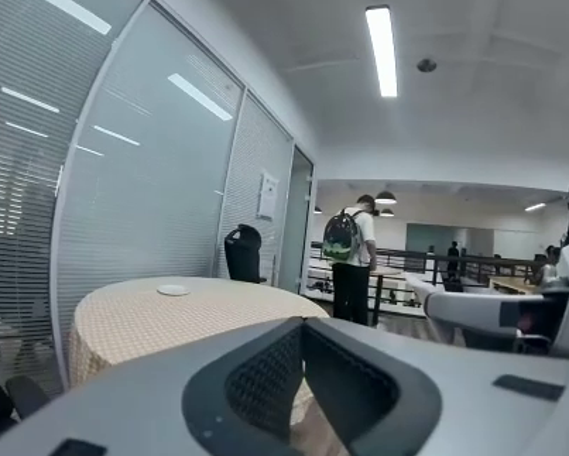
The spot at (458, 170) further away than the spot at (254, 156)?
Yes.
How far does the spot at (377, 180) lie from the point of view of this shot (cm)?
Approx. 312 centimeters.
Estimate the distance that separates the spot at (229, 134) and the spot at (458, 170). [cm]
Approx. 314 centimeters.
